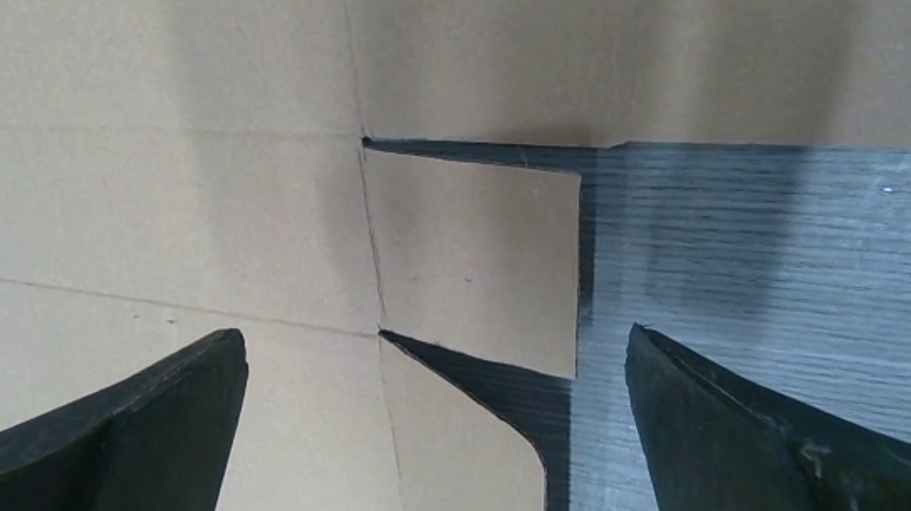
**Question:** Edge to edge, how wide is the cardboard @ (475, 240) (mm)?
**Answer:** 55 millimetres, roughly.

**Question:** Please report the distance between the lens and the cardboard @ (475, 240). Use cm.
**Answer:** Estimated at 16.6 centimetres.

